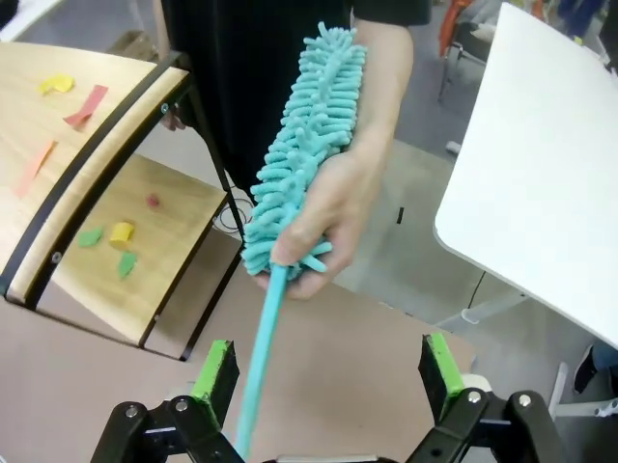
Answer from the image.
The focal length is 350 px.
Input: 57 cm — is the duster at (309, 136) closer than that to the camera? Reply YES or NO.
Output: YES
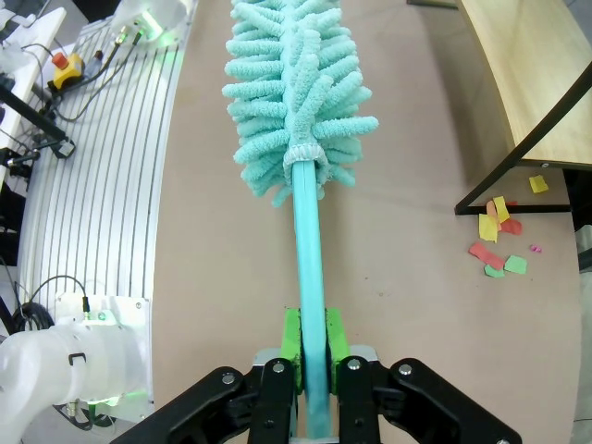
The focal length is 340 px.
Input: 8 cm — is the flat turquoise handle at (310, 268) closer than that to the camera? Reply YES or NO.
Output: NO
